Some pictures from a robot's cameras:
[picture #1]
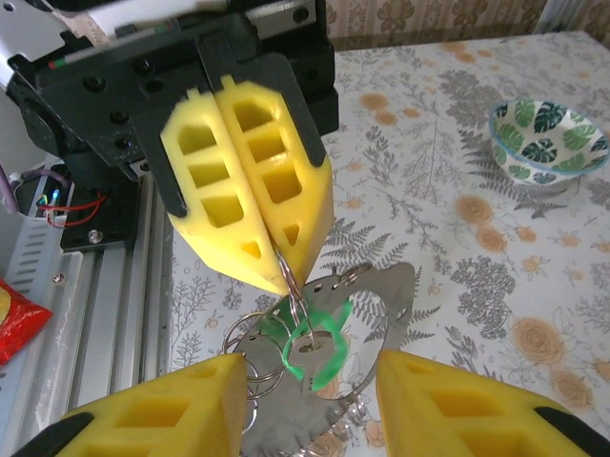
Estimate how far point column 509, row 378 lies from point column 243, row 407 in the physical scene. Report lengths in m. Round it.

0.28 metres

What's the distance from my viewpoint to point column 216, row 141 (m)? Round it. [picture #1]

0.11 metres

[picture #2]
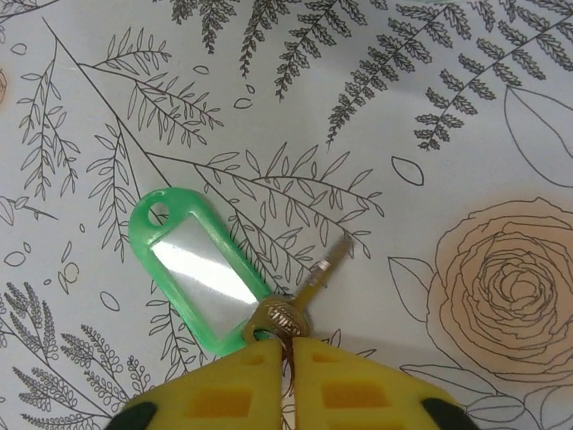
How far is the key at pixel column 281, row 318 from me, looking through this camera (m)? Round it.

0.09 metres

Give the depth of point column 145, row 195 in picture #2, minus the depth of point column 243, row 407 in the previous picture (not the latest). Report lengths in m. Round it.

0.02 metres

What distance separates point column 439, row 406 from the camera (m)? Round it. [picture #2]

0.06 metres

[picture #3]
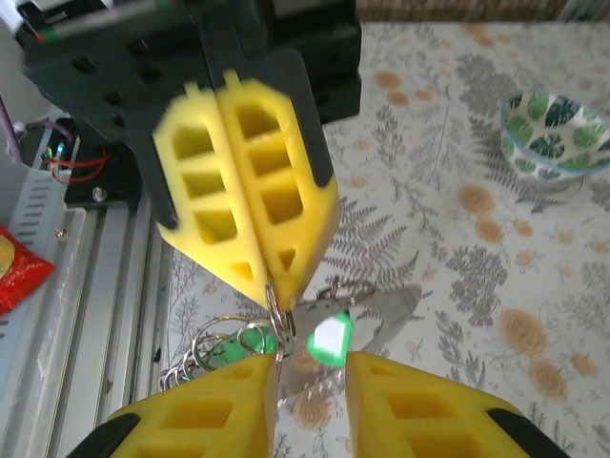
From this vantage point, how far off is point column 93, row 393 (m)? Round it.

0.28 metres

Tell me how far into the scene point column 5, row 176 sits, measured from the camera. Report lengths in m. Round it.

0.39 metres

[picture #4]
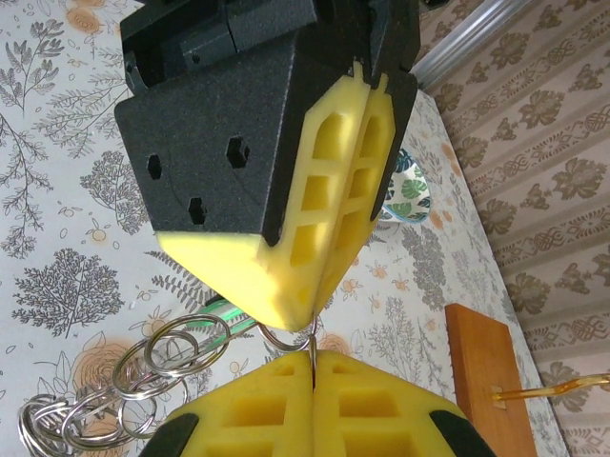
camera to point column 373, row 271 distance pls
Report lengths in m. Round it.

0.44 metres

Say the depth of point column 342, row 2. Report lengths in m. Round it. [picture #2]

0.10 metres

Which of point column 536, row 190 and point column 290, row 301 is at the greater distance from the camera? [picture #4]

point column 536, row 190

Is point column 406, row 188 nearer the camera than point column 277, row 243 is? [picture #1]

no

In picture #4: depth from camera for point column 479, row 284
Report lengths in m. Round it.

0.57 metres

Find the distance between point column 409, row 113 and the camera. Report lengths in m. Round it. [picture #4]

0.10 metres

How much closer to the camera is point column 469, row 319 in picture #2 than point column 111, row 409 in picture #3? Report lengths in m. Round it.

0.19 metres

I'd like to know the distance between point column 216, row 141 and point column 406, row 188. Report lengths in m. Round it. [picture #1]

0.34 metres

